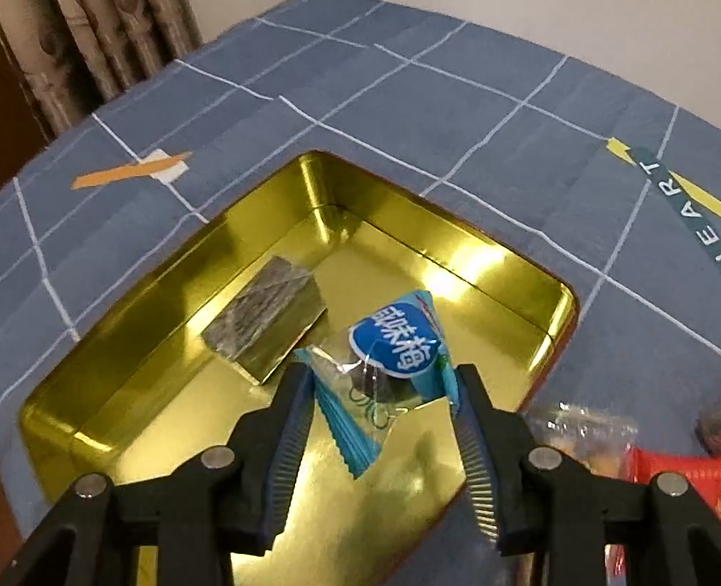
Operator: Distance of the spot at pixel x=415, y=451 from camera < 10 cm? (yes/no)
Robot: no
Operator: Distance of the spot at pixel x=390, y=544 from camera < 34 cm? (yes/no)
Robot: yes
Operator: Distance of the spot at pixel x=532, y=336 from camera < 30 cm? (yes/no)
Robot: yes
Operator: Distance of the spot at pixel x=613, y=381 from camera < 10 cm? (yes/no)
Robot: no
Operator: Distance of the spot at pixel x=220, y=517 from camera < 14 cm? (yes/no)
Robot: yes
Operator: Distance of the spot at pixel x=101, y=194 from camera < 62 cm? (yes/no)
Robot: yes
